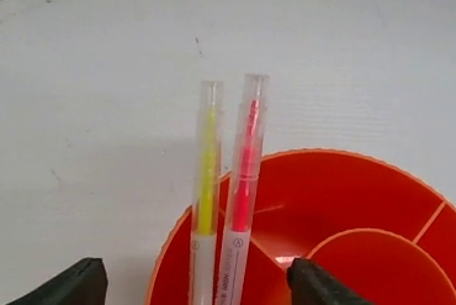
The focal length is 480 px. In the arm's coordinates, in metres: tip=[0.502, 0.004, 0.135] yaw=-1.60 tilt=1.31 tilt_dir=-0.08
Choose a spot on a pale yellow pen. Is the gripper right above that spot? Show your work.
Pale yellow pen: pixel (205, 236)
Where the gripper would land: (188, 290)
Error right in the picture ≈ 0.005 m
Error up in the picture ≈ 0.017 m
Picture right, in the arm's axes = (cos(yaw), sin(yaw)) = (cos(-1.60), sin(-1.60)) = (-0.029, -1.000)
Picture up, in the arm's axes = (-sin(yaw), cos(yaw)) = (1.000, -0.029)
Move = error right × picture right + error up × picture up = 0.005 × (-0.029, -1.000) + 0.017 × (1.000, -0.029) = (0.017, -0.005) m
New position = tip + move = (0.502, 0.004) + (0.017, -0.005) = (0.519, -0.001) m
Length of the move = √(0.017² + (-0.005)²) = 0.018 m
Lined up (within 0.02 m)? 0.018 < 0.02, so yes
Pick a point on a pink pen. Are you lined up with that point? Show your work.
Pink pen: pixel (240, 221)
Where the gripper would land: (188, 290)
Error right in the picture ≈ 0.014 m
Error up in the picture ≈ 0.018 m
Picture right, in the arm's axes = (cos(yaw), sin(yaw)) = (cos(-1.60), sin(-1.60)) = (-0.029, -1.000)
Picture up, in the arm's axes = (-sin(yaw), cos(yaw)) = (1.000, -0.029)
Move = error right × picture right + error up × picture up = 0.014 × (-0.029, -1.000) + 0.018 × (1.000, -0.029) = (0.018, -0.015) m
New position = tip + move = (0.502, 0.004) + (0.018, -0.015) = (0.520, -0.011) m
Length of the move = √(0.018² + (-0.015)²) = 0.023 m
Lined up (within 0.02 m)? 0.023 ≥ 0.02, so no
